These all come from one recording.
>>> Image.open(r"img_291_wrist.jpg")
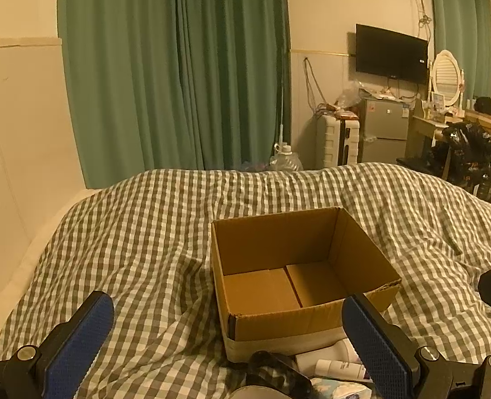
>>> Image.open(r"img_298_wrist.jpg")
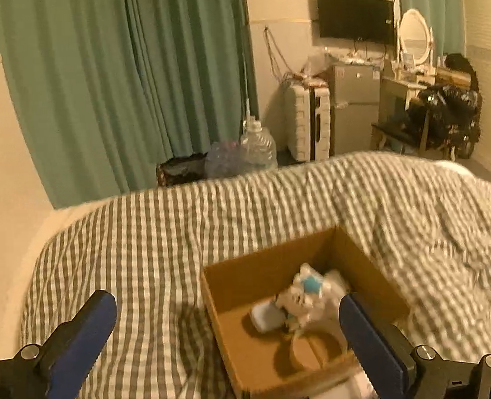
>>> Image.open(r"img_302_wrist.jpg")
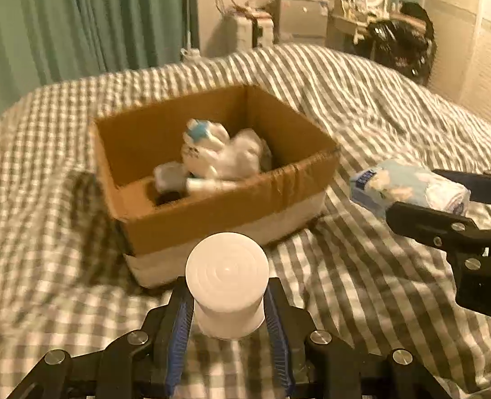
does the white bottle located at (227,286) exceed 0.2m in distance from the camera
no
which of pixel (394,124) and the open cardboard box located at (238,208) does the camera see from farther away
pixel (394,124)
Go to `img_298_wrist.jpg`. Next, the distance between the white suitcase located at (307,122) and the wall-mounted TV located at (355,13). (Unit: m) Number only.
1.086
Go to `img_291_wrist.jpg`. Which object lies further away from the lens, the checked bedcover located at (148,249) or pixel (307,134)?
pixel (307,134)
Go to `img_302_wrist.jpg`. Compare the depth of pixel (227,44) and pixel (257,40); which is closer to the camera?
pixel (257,40)
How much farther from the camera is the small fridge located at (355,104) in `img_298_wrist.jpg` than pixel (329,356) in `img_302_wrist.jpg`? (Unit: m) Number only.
1.806
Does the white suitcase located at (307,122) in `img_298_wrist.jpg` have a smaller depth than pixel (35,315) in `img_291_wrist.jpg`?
no
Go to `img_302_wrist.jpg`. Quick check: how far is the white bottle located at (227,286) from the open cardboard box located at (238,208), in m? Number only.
0.123
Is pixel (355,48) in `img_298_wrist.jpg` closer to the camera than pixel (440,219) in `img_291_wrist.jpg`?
no
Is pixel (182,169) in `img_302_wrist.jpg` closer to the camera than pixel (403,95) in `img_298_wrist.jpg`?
yes
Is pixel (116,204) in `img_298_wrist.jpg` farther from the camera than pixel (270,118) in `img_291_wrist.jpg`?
no
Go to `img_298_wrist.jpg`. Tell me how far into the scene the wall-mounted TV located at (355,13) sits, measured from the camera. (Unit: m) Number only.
1.777
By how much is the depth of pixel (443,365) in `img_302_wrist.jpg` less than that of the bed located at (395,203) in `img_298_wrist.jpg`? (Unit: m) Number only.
0.358
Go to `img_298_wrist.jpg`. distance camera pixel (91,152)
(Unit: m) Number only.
1.143
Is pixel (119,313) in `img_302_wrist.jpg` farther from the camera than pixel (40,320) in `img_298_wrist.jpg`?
no
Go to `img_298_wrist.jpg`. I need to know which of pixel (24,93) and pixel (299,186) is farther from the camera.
pixel (24,93)
